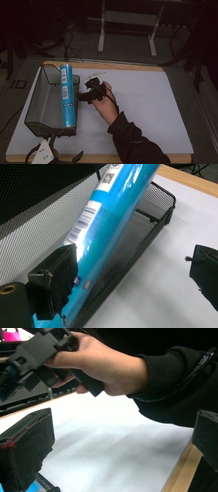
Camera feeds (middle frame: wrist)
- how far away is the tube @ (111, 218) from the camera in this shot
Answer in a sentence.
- It's 17.2 centimetres away.
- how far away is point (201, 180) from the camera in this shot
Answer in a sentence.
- It's 35.3 centimetres away.
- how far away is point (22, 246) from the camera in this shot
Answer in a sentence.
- It's 29.7 centimetres away.
